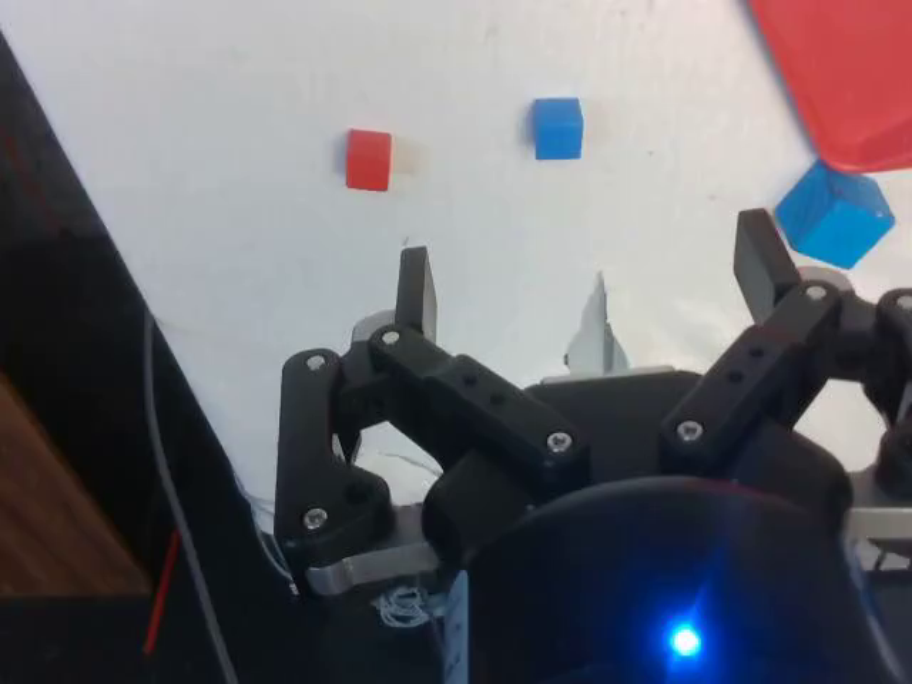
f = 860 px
Operator: Please report the distance between the lens and the small blue block at pixel <834, 214>. Use metres.
Robot: 0.583 metres
Operator: Tell me the distance between the small blue cube at pixel <556, 114> and the small blue block at pixel <834, 214>. Use metres.
Robot: 0.198 metres
Operator: I'm wondering whether the small blue block at pixel <834, 214> is less wide than 0.1 metres. (yes/no)
Robot: yes
Operator: what is distance of the small red block at pixel <368, 156> to the camera
Use metres.
Robot: 0.579 metres
Operator: need width of the small blue cube at pixel <556, 114>
Use metres.
Robot: 0.031 metres
Operator: Would a ruler show the small red block at pixel <368, 156> as wider than 0.016 metres? (yes/no)
Robot: yes
